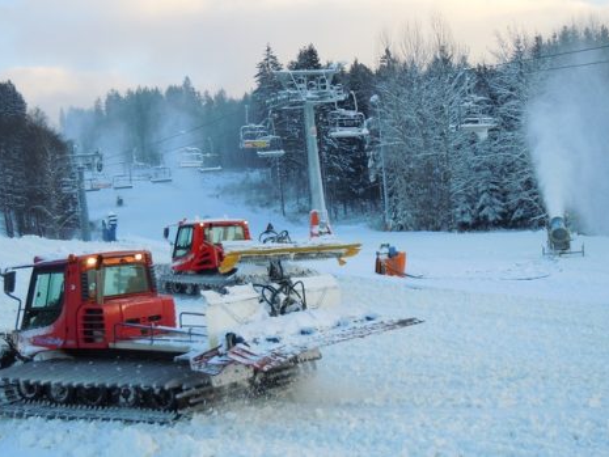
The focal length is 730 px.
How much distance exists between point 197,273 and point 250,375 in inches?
452

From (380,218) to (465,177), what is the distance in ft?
33.2

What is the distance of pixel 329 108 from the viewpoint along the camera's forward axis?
194 feet

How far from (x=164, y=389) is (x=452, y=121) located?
3879 centimetres

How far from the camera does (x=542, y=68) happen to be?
1626 inches

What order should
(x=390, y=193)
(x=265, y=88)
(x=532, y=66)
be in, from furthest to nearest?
(x=265, y=88)
(x=390, y=193)
(x=532, y=66)

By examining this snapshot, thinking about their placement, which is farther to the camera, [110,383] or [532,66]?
[532,66]

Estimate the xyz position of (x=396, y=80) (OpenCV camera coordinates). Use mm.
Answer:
(6158, -9945, 48807)

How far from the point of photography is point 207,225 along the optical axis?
67.2 feet

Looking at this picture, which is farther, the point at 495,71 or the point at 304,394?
the point at 495,71

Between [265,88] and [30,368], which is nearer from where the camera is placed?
[30,368]

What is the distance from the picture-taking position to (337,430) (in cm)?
794

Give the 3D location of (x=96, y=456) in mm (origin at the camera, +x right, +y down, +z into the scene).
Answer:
(-2121, 2321, 7359)

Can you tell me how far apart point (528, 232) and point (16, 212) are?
43.0 meters

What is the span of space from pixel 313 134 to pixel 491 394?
1992 cm

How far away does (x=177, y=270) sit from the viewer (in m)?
20.7

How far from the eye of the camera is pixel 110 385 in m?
8.95

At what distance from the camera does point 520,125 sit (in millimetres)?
42989

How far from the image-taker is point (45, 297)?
34.9ft

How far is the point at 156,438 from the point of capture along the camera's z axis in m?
7.65

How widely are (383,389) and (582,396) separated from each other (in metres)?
2.55

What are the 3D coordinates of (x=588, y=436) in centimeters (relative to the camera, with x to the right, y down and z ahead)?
(283, 208, 727)

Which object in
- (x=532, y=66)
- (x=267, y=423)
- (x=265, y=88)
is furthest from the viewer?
(x=265, y=88)
